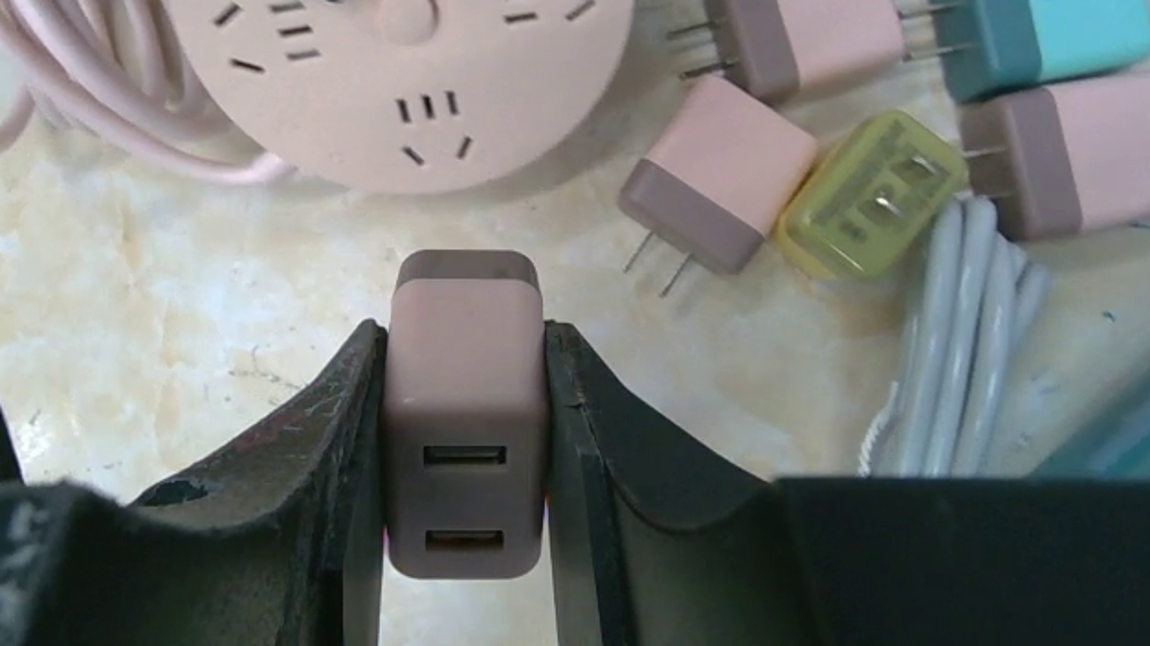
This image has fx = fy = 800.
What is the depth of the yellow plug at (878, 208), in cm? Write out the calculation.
Physical size ≈ 2.9 cm
Edges: (823, 160), (913, 239)
Size in pixels = √((913 − 823)² + (239 − 160)²) = 120 px
Distance = focal length × physical size / size in pixels = 800 × 2.9 / 120 = 19.3 cm
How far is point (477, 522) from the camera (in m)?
0.12
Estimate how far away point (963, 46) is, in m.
0.23
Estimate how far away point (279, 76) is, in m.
0.19
